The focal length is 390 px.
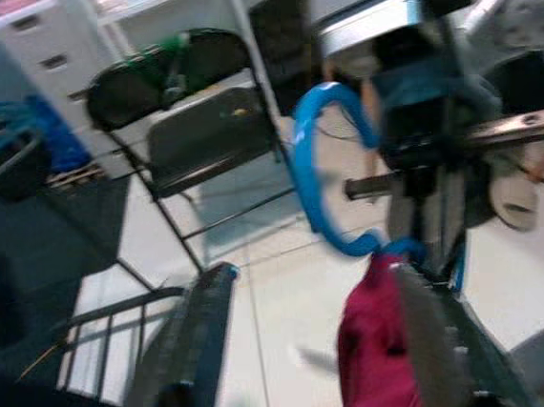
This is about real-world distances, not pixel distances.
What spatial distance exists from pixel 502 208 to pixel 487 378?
3.696ft

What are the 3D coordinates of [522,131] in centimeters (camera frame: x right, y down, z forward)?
(11.5, -3.3, 17.5)

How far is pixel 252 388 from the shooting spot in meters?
0.967

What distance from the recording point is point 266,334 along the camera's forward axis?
1044 mm

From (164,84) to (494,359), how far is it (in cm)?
99.6

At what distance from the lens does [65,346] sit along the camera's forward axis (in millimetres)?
1157

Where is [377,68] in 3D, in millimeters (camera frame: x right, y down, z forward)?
(48, -62, 178)

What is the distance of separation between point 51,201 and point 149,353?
0.905m

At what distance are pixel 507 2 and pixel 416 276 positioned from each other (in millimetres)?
234

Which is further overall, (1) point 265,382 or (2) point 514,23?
(1) point 265,382

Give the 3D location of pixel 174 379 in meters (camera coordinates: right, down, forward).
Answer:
(-0.017, 0.030, 0.065)

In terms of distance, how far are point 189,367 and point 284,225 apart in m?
1.224

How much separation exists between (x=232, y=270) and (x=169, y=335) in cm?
3.5

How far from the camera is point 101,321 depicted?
3.861ft

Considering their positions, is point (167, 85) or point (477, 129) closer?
point (477, 129)

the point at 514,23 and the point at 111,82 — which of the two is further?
the point at 111,82

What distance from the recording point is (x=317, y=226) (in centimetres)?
13.1

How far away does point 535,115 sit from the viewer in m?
0.171

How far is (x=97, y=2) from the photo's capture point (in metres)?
1.380

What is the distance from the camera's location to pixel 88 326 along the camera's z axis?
1177 millimetres

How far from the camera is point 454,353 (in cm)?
7.0
